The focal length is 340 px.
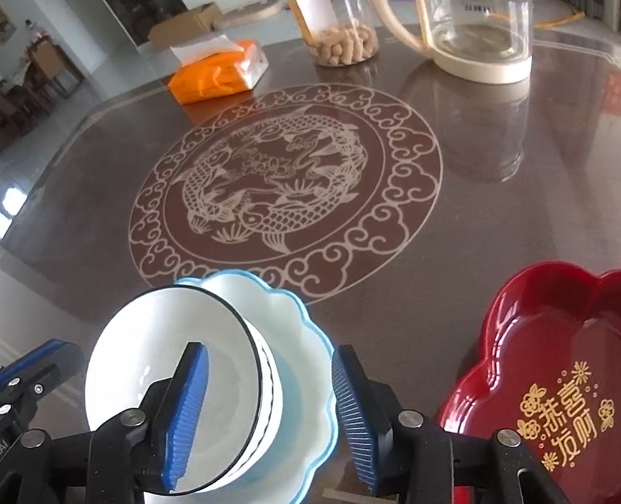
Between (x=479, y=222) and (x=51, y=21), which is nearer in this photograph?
(x=479, y=222)

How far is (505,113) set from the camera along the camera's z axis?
31.3 centimetres

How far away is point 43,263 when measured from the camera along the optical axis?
1.344 ft

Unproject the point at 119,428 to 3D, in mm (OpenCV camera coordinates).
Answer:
(-45, 43, 65)

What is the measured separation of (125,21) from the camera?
2.56 m

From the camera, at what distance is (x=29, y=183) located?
2.11 metres

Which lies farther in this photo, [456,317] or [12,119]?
[12,119]

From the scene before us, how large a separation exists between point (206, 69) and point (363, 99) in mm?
255

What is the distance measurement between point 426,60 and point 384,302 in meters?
0.35

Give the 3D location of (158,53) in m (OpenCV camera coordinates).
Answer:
(-1.340, -1.880, 2.578)

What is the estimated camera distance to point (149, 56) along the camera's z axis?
8.700 feet

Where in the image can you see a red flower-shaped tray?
(586,396)

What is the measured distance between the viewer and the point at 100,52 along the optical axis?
334.6 cm

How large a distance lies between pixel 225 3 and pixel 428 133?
2971 mm

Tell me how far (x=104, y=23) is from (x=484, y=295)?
15.967 feet

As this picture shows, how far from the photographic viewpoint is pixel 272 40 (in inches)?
73.01

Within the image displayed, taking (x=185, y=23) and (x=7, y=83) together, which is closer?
(x=185, y=23)

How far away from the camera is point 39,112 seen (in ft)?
10.14
